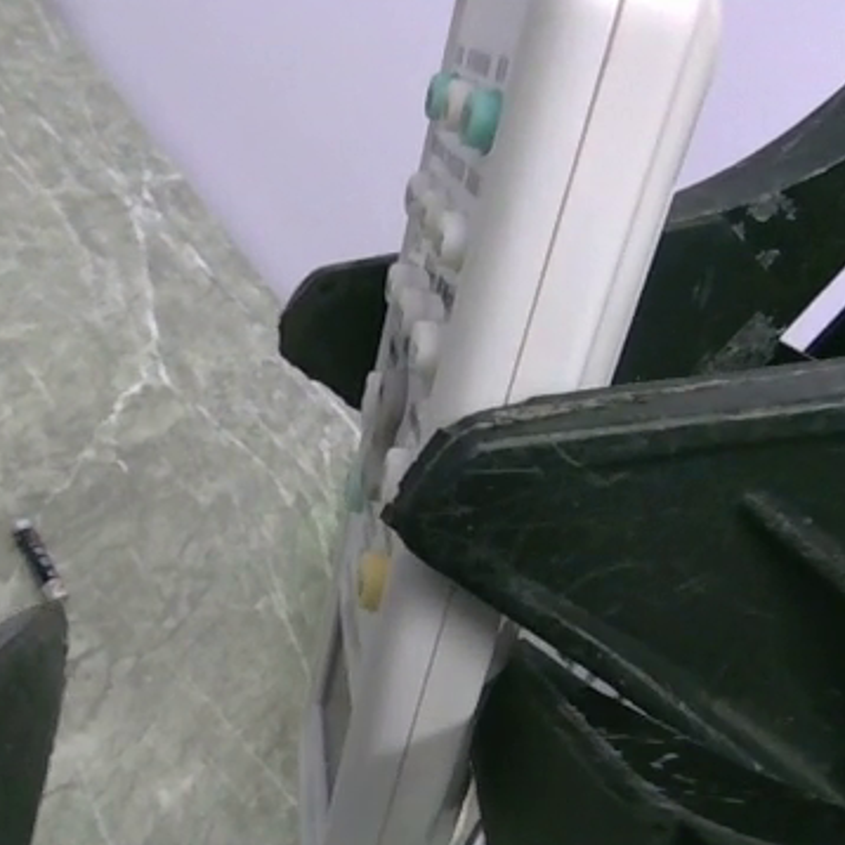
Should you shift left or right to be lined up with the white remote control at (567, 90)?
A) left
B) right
B) right
